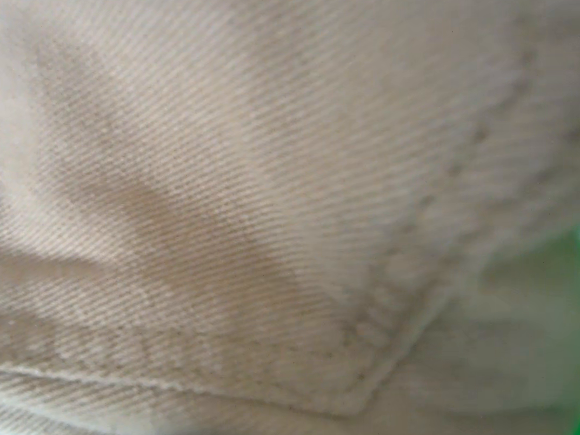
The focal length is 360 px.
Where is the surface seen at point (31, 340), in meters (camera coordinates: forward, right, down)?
(0.070, -0.057, 0.025)

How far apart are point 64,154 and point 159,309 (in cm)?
3.7

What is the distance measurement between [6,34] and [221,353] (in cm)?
7.8

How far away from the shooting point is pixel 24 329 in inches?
2.75

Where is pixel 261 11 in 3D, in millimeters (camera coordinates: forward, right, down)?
(65, -6, -33)

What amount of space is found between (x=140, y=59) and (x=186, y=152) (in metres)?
0.019

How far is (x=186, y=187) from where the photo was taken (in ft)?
0.251

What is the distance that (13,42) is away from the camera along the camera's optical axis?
0.068 metres

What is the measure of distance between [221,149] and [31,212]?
45 millimetres

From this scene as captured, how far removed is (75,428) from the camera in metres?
0.073

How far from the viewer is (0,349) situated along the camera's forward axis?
0.222ft

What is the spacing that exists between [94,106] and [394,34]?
0.057 meters

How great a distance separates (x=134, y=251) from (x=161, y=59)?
0.122ft

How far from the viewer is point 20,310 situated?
0.071m

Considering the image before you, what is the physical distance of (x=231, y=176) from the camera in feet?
0.250

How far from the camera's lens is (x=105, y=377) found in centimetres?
7.0

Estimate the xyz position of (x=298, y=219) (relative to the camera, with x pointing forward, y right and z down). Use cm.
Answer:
(7.9, 0.1, 0.1)

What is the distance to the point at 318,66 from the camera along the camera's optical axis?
0.225 feet
